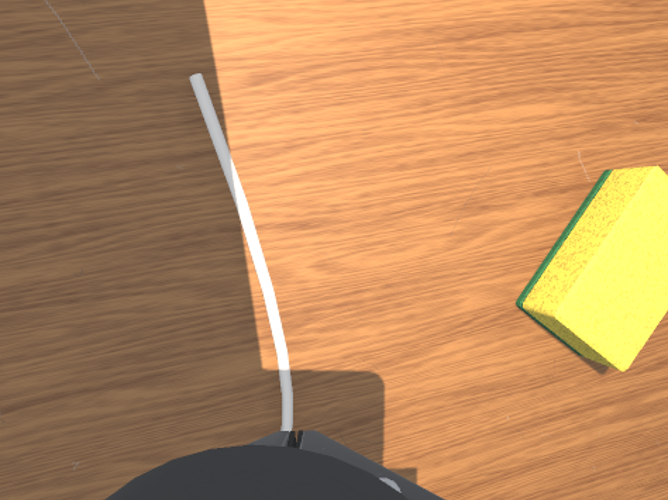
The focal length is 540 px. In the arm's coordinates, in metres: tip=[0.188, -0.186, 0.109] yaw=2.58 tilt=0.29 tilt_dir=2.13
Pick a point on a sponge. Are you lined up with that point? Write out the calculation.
Sponge: pixel (619, 265)
Where the gripper would land: (245, 337)
Error right in the picture ≈ 0.203 m
Error up in the picture ≈ 0.033 m
Picture right, in the arm's axes = (cos(yaw), sin(yaw)) = (cos(2.58), sin(2.58)) = (-0.846, 0.533)
Picture up, in the arm's axes = (-sin(yaw), cos(yaw)) = (-0.533, -0.846)
Move = error right × picture right + error up × picture up = 0.203 × (-0.846, 0.533) + 0.033 × (-0.533, -0.846) = (-0.189, 0.080) m
Target = tip + move = (0.188, -0.186) + (-0.189, 0.080) = (-0.001, -0.106) m
Length of the move = √((-0.189)² + 0.080²) = 0.205 m
Lined up (within 0.02 m)? 0.205 ≥ 0.02, so no
